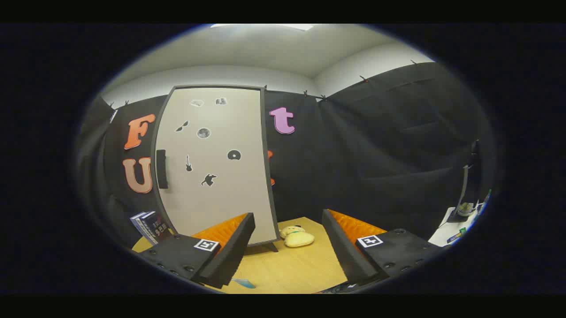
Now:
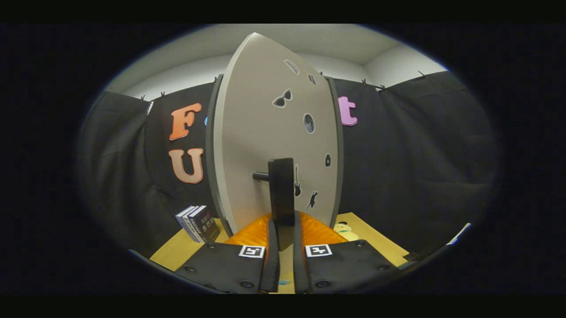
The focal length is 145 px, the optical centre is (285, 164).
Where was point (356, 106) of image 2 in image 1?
[294, 116]
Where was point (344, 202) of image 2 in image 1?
[289, 206]
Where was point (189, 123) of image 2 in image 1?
[142, 133]
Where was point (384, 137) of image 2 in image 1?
[321, 142]
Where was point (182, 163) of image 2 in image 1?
[134, 173]
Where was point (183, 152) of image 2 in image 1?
[135, 161]
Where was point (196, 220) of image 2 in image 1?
[148, 222]
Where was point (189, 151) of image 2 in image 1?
[140, 160]
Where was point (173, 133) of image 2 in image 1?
[128, 143]
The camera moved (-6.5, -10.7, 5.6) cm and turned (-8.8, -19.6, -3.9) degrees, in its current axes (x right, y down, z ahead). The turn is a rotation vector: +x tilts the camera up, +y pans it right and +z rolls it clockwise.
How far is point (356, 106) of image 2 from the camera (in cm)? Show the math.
In image 1: (294, 116)
Lens distortion: too large to triangulate
Depth ≈ 91.3 cm
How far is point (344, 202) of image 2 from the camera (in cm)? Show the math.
In image 1: (289, 206)
Lens distortion: too large to triangulate
Depth ≈ 99.1 cm
